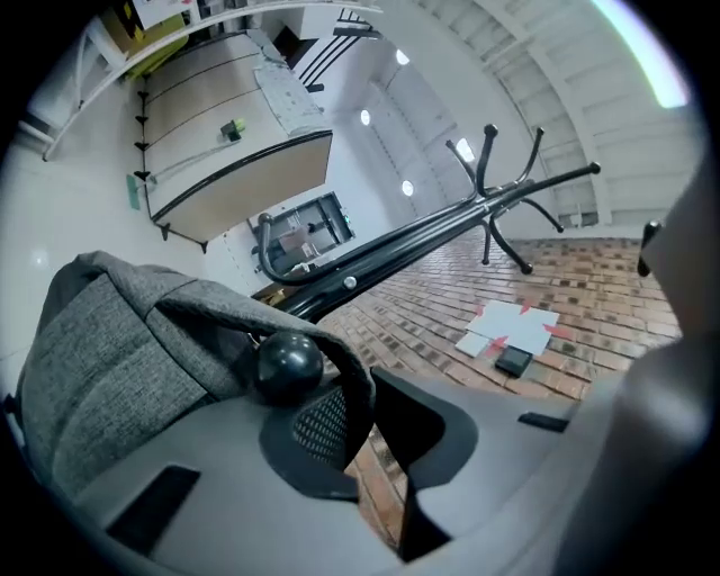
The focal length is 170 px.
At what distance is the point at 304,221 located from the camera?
504.1 centimetres

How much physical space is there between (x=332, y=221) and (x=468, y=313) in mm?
5406

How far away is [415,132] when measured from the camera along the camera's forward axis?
387.1cm

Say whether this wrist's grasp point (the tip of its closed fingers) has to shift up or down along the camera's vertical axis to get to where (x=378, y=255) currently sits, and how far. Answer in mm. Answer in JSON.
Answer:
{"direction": "up", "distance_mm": 87}

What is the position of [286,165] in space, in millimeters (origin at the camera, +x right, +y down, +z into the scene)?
(-728, -1171, 1354)

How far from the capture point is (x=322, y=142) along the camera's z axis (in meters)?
1.291

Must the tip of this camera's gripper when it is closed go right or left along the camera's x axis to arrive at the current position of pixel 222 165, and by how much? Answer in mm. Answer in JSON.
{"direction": "left", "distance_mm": 1123}

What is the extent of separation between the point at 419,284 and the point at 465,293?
415 mm

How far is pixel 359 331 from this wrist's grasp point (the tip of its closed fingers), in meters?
0.909

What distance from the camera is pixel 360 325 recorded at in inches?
41.25

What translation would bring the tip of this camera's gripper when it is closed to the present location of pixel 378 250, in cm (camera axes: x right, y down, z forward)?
(1.1, -9.5, 7.8)

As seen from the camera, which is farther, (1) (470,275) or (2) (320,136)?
(2) (320,136)

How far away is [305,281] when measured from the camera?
0.172 meters

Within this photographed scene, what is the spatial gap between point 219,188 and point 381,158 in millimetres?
6036

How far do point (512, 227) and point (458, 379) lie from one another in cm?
127.1

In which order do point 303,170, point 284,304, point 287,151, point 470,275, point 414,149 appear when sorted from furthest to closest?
1. point 414,149
2. point 303,170
3. point 287,151
4. point 470,275
5. point 284,304

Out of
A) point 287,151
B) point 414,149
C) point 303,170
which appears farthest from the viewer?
point 414,149

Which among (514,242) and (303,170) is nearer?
(514,242)

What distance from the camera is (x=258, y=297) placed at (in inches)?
71.22

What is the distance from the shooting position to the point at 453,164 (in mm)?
3679

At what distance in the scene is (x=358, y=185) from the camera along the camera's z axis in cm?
530.8

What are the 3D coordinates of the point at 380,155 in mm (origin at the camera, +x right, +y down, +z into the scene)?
(689, -4786, 5255)

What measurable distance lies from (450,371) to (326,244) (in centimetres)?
545.8

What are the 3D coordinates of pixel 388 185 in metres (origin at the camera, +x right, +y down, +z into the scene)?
(0.986, -3.759, 5.651)

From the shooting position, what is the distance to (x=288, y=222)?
191.38 inches

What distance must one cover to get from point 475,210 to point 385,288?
122.9 cm

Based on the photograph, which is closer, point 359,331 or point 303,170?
point 359,331
